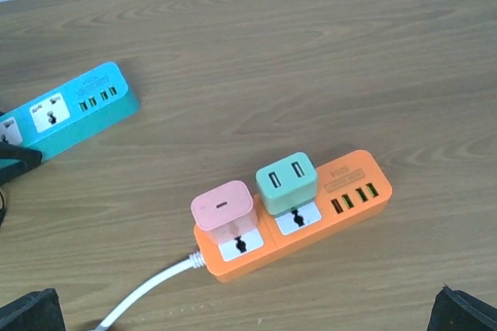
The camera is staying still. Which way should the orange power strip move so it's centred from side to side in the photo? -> Left
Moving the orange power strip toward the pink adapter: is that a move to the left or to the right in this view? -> Left
